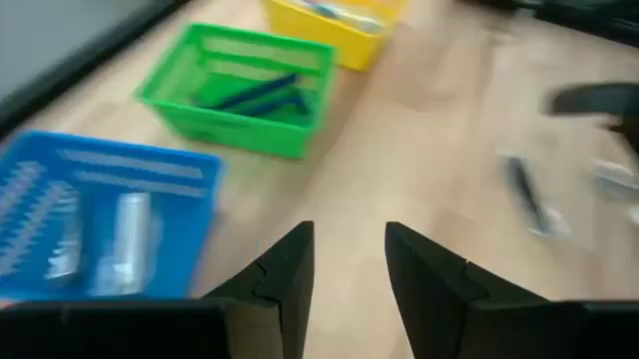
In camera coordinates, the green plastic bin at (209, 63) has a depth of 342 millimeters.
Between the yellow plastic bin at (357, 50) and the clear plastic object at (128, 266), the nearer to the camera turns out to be the clear plastic object.
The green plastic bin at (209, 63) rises 55 millimeters from the work surface.
